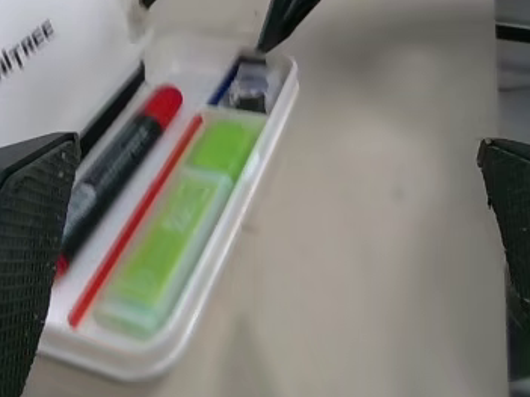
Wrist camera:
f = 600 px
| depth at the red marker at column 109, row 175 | 26 centimetres |
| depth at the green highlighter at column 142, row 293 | 22 centimetres |
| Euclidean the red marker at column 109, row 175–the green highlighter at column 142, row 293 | 6 centimetres |
